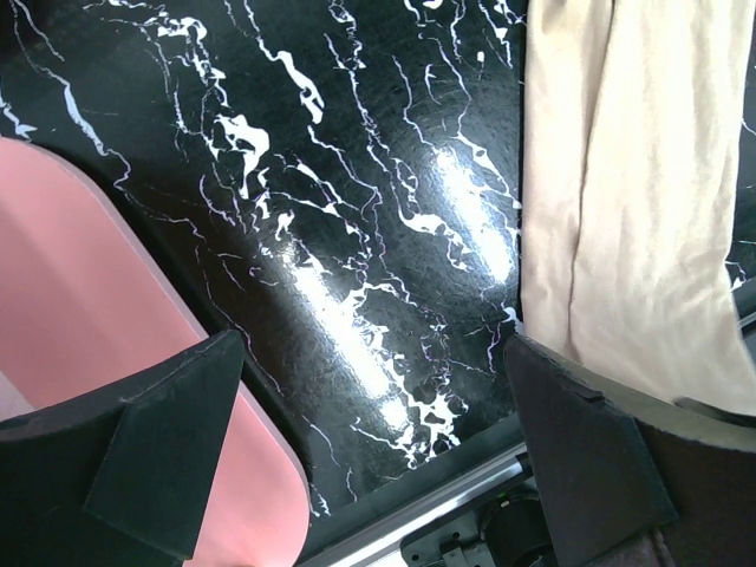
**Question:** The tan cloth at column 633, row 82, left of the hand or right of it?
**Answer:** Right.

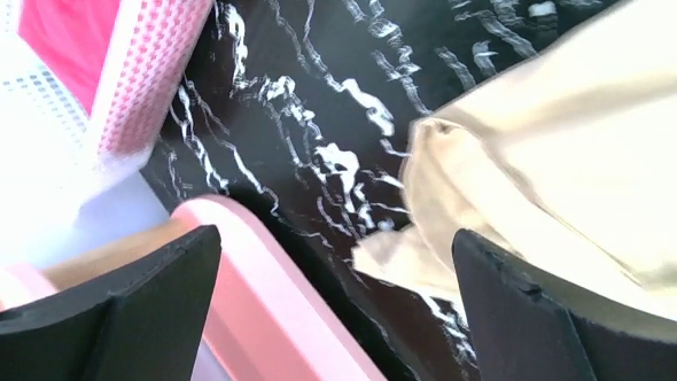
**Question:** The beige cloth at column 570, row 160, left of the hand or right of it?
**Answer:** Right.

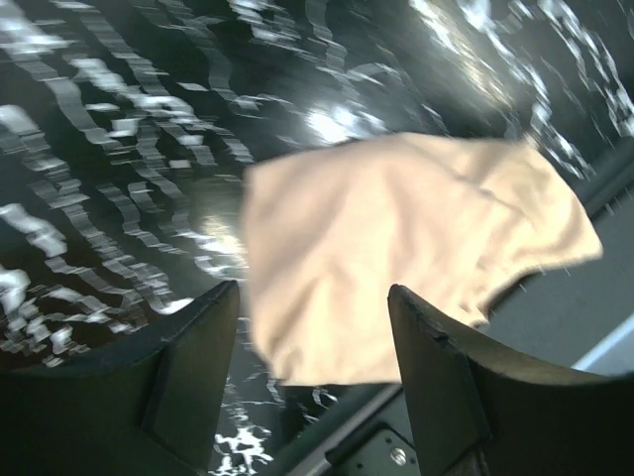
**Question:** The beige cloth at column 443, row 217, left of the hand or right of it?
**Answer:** Right.

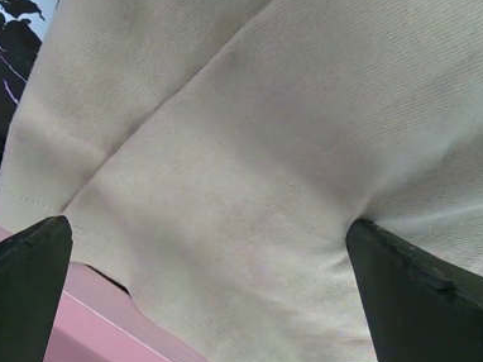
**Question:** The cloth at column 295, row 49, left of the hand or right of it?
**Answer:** Right.

